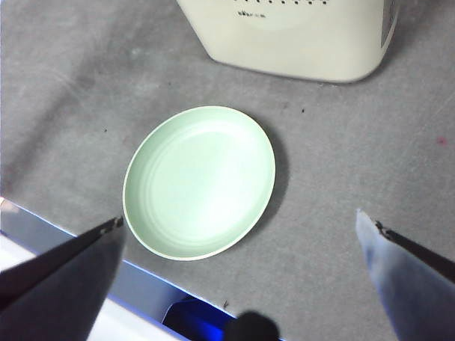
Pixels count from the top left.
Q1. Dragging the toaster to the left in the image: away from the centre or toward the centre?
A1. toward the centre

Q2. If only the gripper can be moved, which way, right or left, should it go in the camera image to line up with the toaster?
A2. right

